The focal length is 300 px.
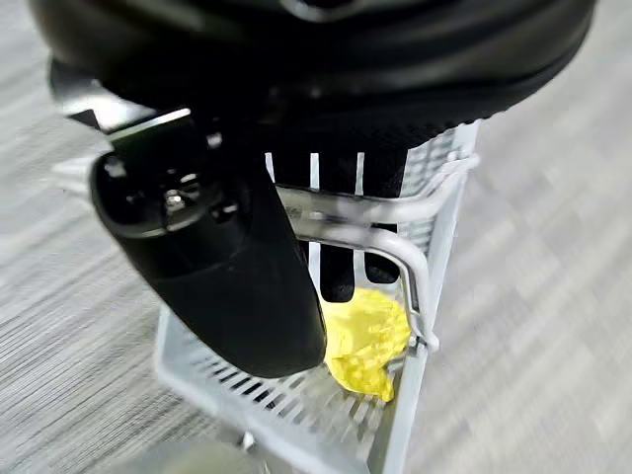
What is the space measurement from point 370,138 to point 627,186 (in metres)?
1.089

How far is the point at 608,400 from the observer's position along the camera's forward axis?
25.24 inches

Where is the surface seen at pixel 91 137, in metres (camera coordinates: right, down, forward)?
(-0.482, -0.231, 0.643)

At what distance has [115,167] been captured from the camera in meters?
0.055

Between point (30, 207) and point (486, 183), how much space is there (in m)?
1.001

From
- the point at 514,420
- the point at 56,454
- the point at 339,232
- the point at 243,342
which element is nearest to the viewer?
the point at 243,342

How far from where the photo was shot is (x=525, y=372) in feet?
2.084

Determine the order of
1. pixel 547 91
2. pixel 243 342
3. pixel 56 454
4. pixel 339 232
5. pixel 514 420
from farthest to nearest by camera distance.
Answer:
pixel 547 91
pixel 514 420
pixel 56 454
pixel 339 232
pixel 243 342

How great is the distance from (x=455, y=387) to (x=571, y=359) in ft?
0.920

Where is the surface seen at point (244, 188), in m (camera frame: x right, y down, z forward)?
(-0.014, -0.011, 0.060)

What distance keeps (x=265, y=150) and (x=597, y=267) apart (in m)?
0.948

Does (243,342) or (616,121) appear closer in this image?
(243,342)

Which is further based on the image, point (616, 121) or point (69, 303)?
point (616, 121)

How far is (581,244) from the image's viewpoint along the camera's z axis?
2.353ft

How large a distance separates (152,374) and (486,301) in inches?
27.68

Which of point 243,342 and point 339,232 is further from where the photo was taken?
point 339,232

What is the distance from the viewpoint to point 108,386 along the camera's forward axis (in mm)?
548

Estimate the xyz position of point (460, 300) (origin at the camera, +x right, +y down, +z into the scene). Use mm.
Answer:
(320, 123, 654)

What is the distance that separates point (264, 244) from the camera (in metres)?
0.063

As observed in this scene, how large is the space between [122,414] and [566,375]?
2.964 feet

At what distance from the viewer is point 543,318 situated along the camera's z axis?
2.183ft

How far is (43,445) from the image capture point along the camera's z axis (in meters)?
0.514

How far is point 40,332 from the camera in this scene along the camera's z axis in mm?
554
